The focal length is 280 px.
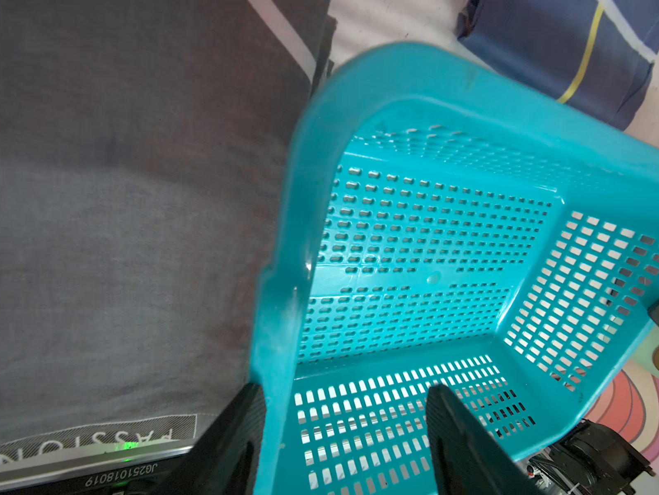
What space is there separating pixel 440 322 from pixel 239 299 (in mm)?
216

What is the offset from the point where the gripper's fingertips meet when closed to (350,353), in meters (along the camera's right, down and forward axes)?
(0.015, 0.044, 0.165)

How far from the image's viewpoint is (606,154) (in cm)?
11.4

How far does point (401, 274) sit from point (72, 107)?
21.9 centimetres

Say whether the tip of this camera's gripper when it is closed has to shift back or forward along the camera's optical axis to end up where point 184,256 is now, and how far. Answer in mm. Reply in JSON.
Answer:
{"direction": "forward", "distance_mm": 56}

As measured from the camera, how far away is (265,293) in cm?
8.7

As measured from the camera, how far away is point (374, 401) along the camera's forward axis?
24.0 cm

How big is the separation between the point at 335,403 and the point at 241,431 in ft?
0.56

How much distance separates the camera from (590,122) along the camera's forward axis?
0.10 meters

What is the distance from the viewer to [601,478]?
14.56 inches

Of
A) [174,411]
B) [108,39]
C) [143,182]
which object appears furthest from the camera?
[174,411]

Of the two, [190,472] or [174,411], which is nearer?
[190,472]

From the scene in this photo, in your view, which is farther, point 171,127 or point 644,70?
point 644,70

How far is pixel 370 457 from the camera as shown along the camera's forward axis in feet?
0.68

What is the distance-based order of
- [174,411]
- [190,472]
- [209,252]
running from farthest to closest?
[174,411]
[209,252]
[190,472]

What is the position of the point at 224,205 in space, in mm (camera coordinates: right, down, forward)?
(-53, -20, 143)

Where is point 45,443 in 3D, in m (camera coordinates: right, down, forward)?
(-0.169, 0.109, 0.176)

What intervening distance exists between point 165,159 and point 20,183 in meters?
0.05

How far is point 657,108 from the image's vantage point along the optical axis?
0.907ft

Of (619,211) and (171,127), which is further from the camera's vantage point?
(619,211)

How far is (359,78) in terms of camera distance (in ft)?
0.23

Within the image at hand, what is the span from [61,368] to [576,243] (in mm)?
427

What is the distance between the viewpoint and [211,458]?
66mm

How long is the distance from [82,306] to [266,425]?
4.55 inches

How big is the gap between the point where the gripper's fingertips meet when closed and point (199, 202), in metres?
0.11

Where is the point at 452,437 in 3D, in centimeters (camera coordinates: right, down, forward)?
(3.3, 4.7, 7.3)

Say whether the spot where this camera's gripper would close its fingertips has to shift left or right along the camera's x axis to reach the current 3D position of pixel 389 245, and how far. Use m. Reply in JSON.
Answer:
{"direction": "right", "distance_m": 0.043}
